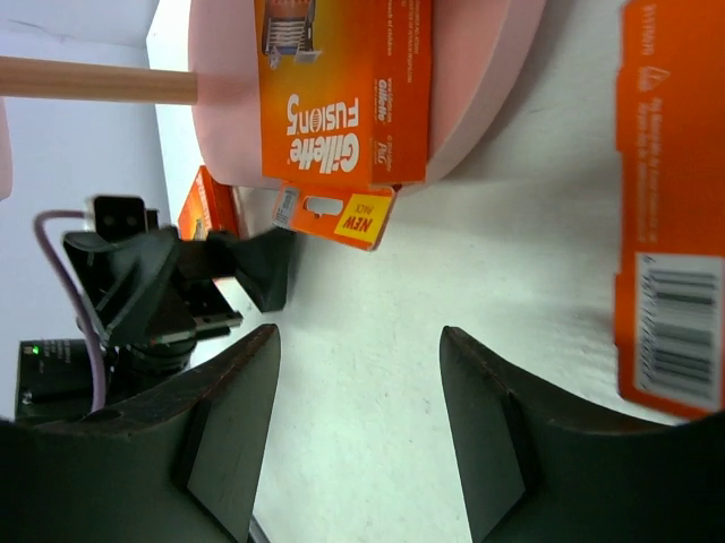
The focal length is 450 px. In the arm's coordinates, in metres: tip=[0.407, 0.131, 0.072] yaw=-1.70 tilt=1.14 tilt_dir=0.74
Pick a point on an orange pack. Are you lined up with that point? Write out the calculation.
Orange pack: pixel (671, 85)
Going straight down, the gripper lands at: (489, 296)
Gap right in the image ≈ 0.069 m
Gap up in the image ≈ 0.071 m
Image right, in the arm's axes = (cos(yaw), sin(yaw)) = (cos(-1.70), sin(-1.70)) = (-0.129, -0.992)
Image up, in the arm's axes = (-sin(yaw), cos(yaw)) = (0.992, -0.129)
Move = gap right × image right + gap up × image up = 0.069 × (-0.129, -0.992) + 0.071 × (0.992, -0.129) = (0.062, -0.078) m
Target = tip + move = (0.407, 0.131) + (0.062, -0.078) = (0.469, 0.053) m
Distance to move = √(0.062² + (-0.078)²) = 0.100 m
Lined up (within 0.02 m)? 0.100 ≥ 0.02, so no
